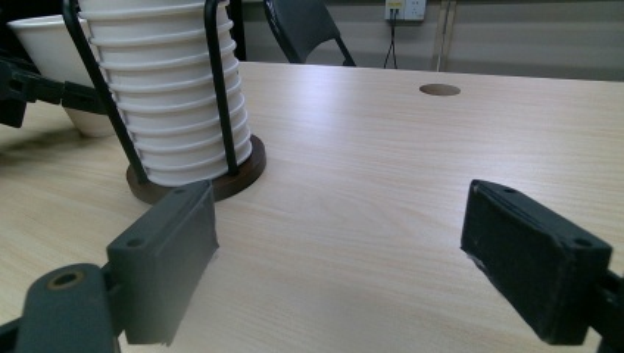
pixel of the cup = [46, 44]
the point at [117, 124] z-depth = 202 mm
camera depth of the point at [102, 134] = 328 mm
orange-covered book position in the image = not in the image
